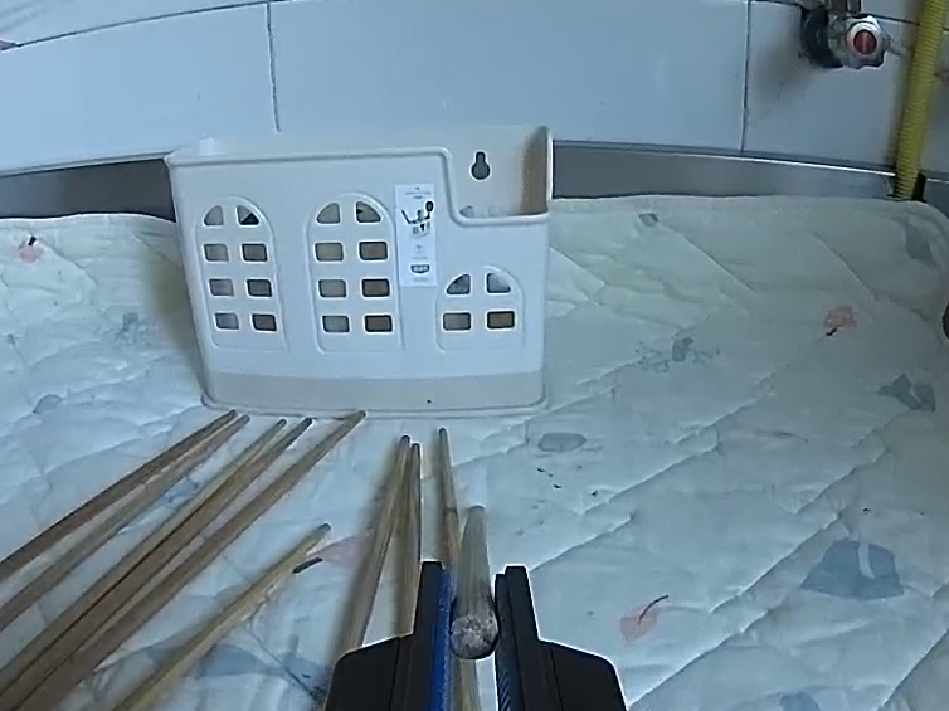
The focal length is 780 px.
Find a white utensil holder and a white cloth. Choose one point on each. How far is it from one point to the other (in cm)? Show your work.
White utensil holder: pixel (349, 273), depth: about 37.7 cm
White cloth: pixel (768, 495), depth: about 33.8 cm
Gap in the image plane: about 22.4 cm
Depth gap = 37.7 - 33.8 = 3.9 cm
Distance = sqrt(gap in the image plane^2 + depth gap^2) = sqrt(22.4^2 + 3.9^2) = 22.7 cm
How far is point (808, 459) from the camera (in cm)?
36.0
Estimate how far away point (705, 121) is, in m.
0.49
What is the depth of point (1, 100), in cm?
54.1
